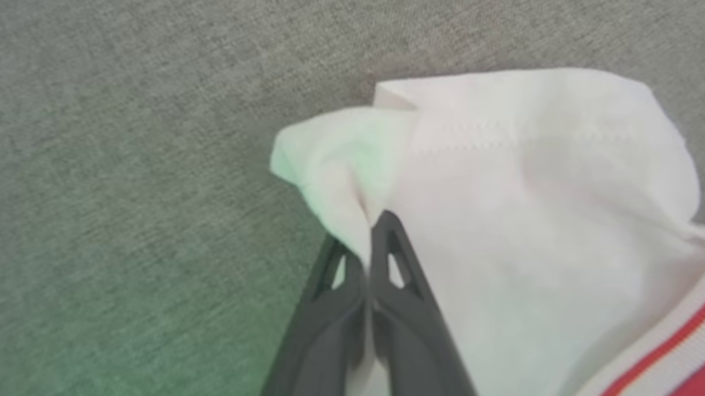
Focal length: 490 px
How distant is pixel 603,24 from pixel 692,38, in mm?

About 36 mm.

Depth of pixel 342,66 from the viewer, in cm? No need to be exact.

13 cm or so.

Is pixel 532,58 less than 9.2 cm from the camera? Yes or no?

No

